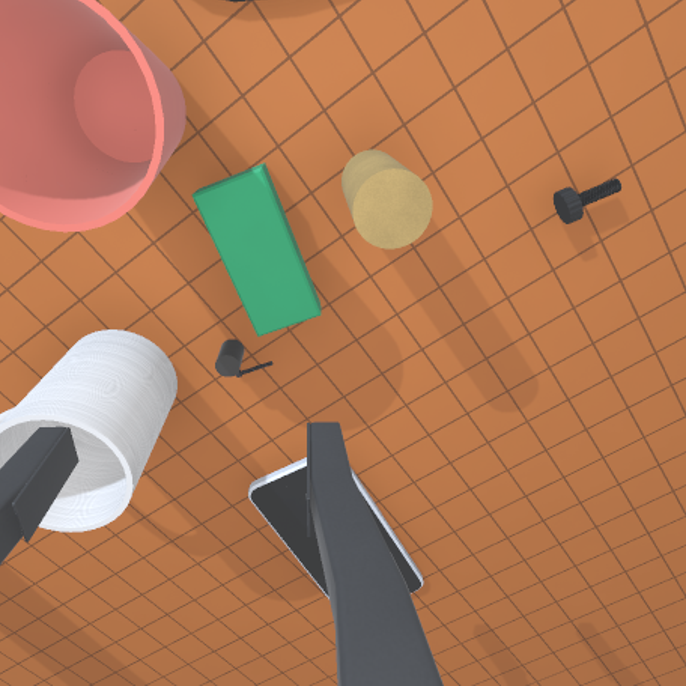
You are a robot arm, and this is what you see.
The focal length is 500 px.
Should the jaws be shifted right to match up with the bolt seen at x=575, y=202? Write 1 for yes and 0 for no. 1
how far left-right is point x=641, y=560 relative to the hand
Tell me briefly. About 0.302 metres right.
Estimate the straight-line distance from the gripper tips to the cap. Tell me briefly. Looks like 0.158 metres.
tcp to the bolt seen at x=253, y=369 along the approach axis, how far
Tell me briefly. Roughly 0.166 metres.
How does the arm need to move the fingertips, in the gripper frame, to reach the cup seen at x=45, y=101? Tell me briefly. Move the gripper 0.090 metres left, 0.087 metres up and 0.144 metres forward.
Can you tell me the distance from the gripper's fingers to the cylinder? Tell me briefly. About 0.124 metres from the cylinder.
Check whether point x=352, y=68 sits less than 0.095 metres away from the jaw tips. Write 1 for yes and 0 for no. 0
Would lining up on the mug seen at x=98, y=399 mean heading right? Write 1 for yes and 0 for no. 0
